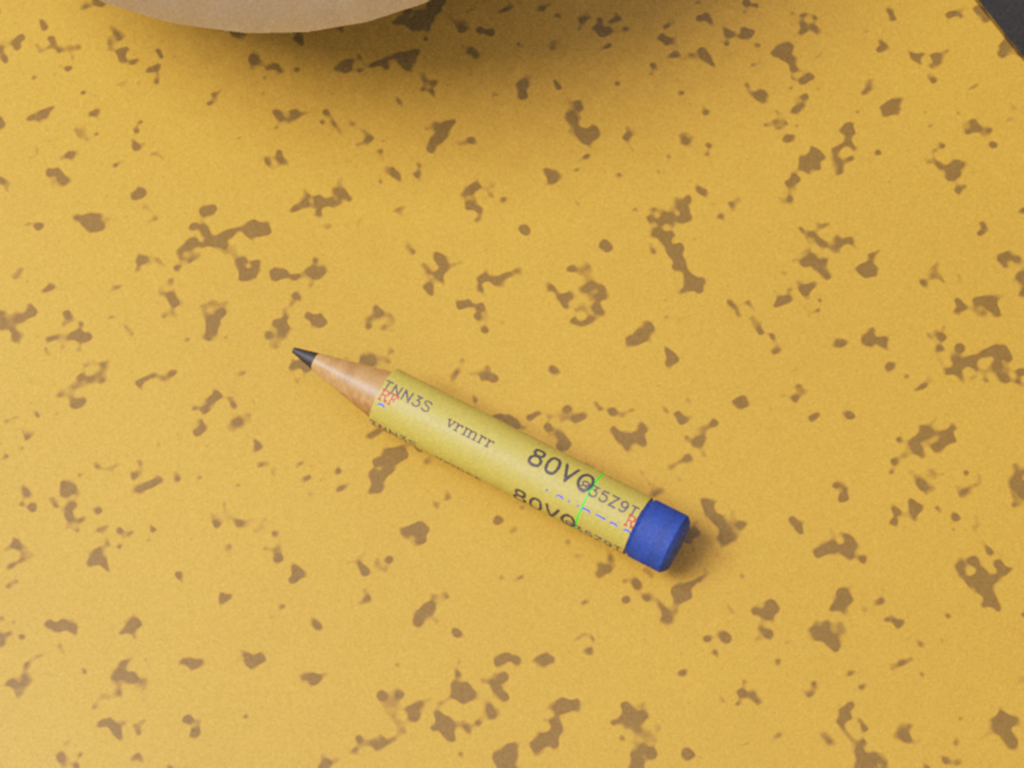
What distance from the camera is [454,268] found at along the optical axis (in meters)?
0.54

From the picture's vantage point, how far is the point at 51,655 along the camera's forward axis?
1.632 ft

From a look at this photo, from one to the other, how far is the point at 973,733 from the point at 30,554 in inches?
8.34

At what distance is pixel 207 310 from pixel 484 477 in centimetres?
8.1

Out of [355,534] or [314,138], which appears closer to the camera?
[355,534]

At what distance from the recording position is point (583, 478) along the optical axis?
1.641ft

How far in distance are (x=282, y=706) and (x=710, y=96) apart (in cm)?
18.5

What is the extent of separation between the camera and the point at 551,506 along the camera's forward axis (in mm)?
501

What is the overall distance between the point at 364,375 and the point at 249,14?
0.08 meters

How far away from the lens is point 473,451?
50.4cm

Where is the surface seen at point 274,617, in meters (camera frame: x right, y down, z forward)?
(-0.053, 0.052, 0.501)

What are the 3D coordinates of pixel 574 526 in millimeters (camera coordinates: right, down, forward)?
(14, 32, 502)

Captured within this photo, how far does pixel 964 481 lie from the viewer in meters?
0.52

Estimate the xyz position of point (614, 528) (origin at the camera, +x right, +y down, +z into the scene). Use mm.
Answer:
(23, 32, 497)

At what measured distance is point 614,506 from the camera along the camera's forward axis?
0.50 m

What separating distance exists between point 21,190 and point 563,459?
151 millimetres

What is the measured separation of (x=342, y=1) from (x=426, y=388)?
0.289ft

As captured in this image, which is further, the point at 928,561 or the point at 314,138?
the point at 314,138

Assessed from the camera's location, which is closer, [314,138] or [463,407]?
[463,407]

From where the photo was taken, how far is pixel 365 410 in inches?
20.21

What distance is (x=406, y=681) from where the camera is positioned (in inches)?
19.48
